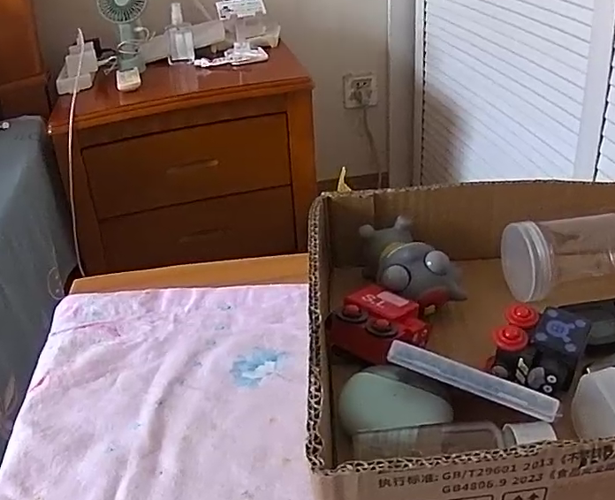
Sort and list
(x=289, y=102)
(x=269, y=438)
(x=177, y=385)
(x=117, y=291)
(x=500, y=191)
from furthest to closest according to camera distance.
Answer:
(x=289, y=102) → (x=117, y=291) → (x=500, y=191) → (x=177, y=385) → (x=269, y=438)

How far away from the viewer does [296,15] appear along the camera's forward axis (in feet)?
4.873

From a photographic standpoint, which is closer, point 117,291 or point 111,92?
point 117,291

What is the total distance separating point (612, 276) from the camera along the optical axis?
1.447 ft

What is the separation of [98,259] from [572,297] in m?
1.003

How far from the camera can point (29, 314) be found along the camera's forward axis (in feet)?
2.887

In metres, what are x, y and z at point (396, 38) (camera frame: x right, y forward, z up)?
(0.206, 1.547, 0.523)

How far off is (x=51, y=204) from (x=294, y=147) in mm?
452

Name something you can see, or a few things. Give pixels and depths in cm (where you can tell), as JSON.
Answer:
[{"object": "clear jar", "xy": [573, 253]}, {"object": "grey toy", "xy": [410, 261], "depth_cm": 40.3}, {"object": "wooden nightstand", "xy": [189, 162], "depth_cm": 118.9}, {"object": "red toy train", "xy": [375, 326], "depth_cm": 35.4}, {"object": "clear tube", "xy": [473, 379]}, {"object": "pink floral cloth", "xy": [189, 411], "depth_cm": 38.2}]

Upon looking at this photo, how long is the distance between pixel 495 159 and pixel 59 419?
3.369 ft

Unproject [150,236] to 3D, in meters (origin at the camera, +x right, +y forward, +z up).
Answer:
(-0.301, 1.249, 0.032)

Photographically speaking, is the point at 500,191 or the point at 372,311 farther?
the point at 500,191

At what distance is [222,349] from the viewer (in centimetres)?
42.8

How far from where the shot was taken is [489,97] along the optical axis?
3.956 ft

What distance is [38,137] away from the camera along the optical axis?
3.645 ft

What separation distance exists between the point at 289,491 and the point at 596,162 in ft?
2.305

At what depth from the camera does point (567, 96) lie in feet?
3.018

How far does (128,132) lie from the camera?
1131 mm
